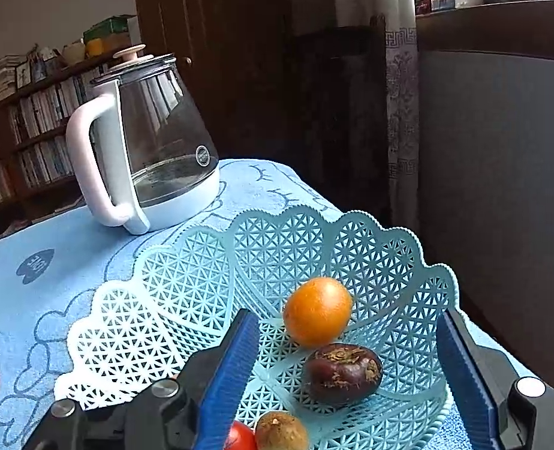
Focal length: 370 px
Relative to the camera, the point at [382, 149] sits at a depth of 1104 mm.
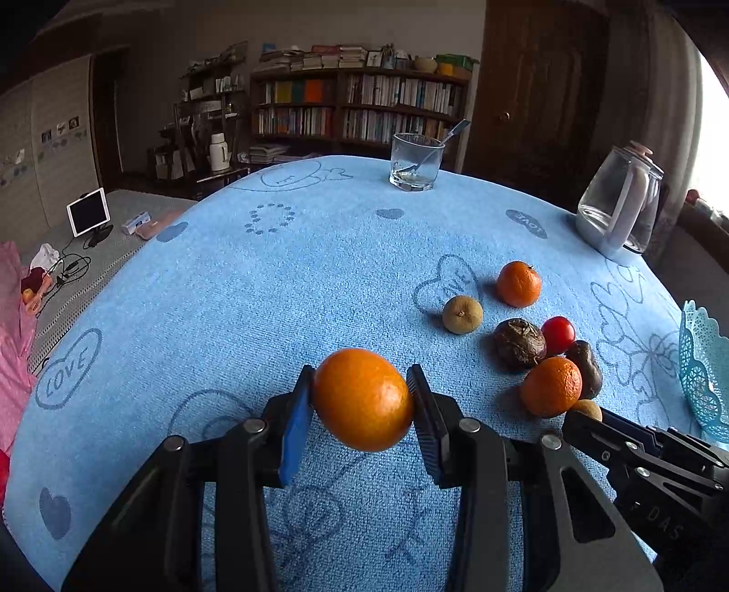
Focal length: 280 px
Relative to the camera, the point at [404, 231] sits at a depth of 269 mm.
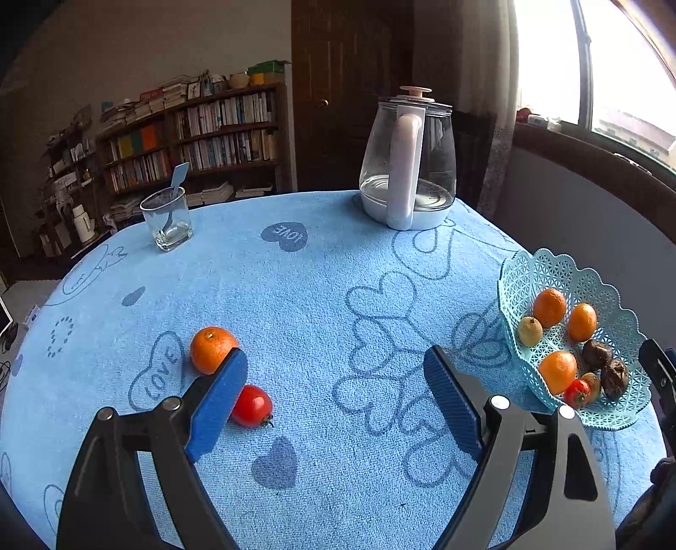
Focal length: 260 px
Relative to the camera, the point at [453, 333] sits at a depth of 212 mm.
